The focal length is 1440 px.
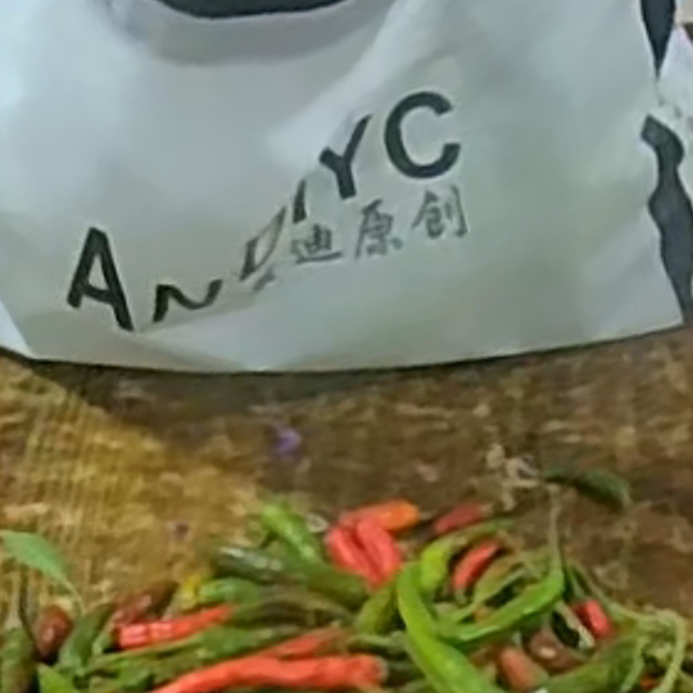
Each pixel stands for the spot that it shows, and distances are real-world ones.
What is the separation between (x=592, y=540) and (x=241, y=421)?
130 millimetres

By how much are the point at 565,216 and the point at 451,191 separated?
0.134ft

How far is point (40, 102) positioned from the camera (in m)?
0.397

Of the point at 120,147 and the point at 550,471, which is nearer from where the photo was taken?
the point at 120,147

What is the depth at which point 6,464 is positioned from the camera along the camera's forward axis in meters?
0.509

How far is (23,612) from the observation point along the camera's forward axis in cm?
46.2

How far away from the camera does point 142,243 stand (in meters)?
0.428

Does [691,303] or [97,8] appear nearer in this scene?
[97,8]

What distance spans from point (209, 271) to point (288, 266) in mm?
39

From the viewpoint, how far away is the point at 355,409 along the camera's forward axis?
0.530 metres

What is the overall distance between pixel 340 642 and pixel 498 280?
14.0cm

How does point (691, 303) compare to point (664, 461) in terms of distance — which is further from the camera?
point (691, 303)

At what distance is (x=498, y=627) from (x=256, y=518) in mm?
97

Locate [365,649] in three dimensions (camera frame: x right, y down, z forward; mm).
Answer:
(6, 93, 442)

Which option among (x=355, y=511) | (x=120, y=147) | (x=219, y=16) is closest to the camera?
(x=219, y=16)

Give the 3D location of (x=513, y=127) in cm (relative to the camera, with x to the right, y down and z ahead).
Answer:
(5.2, -6.8, 47.0)

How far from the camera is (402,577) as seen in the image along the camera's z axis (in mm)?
458

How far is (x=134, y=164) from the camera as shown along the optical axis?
1.293ft

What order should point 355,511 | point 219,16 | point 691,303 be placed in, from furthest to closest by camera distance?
1. point 691,303
2. point 355,511
3. point 219,16

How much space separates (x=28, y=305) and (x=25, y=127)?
0.325ft

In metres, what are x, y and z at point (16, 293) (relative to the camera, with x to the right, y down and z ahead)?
(-0.114, -0.019, 0.492)

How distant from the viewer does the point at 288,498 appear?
0.498 metres

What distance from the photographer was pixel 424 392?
53.7 centimetres
